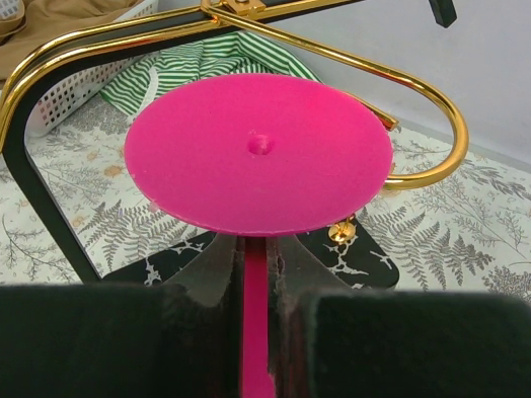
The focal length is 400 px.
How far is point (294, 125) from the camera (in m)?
0.120
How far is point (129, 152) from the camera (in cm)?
10.6
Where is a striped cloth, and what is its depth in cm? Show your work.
Position in the image: (240, 51)
Edge pixels: (102, 90), (291, 53)
Size in pixels = √((291 - 102)² + (90 - 53)²) = 193 px
True size ≈ 29.6 cm
Distance from the camera = focal length · true size / size in pixels = 400 · 29.6 / 193 = 61.3 cm
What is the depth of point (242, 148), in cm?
11.2
